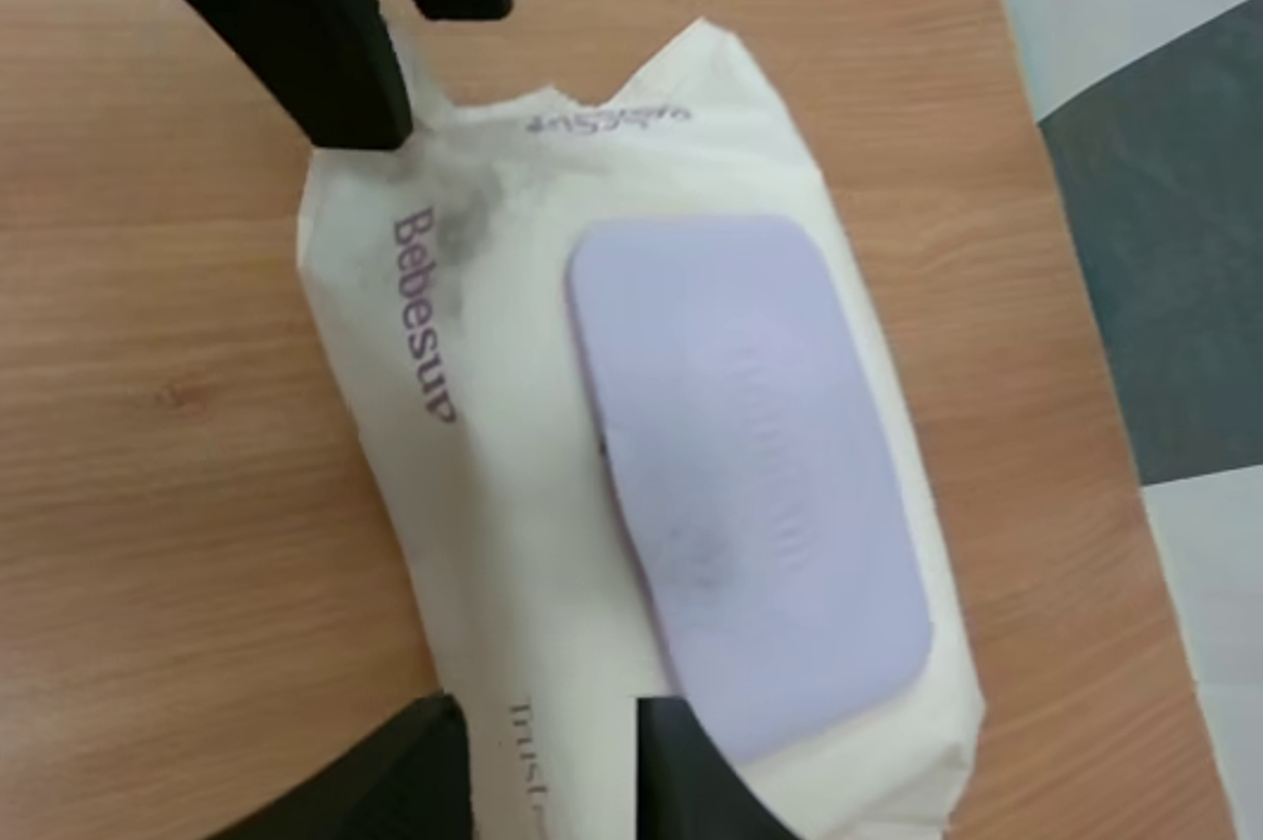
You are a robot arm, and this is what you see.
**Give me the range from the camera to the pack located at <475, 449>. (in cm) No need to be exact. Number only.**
18

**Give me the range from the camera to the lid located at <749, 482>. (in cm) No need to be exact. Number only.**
19

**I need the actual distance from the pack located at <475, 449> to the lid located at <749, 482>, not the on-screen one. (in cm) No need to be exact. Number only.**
6

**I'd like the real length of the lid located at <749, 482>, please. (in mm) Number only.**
111

